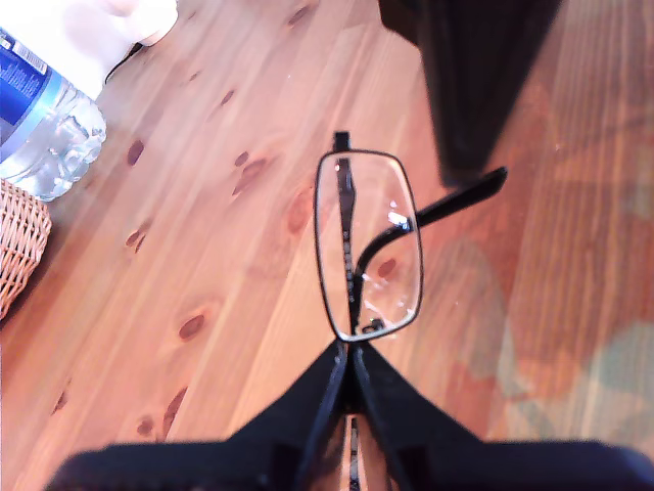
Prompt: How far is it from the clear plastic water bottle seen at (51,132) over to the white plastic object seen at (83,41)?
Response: I get 236 mm.

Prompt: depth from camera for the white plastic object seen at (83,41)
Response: Maybe 683 mm.

